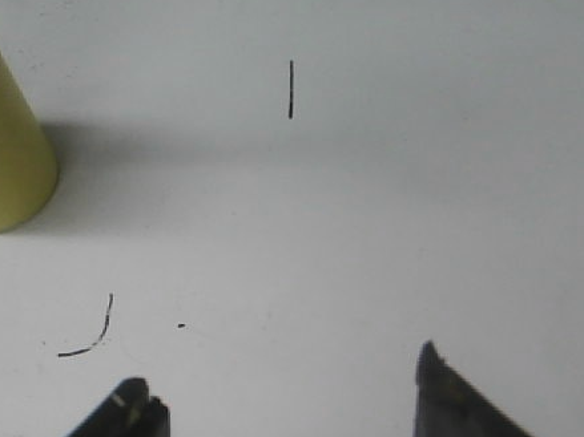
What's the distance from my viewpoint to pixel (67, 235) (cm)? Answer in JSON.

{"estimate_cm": 32.3}

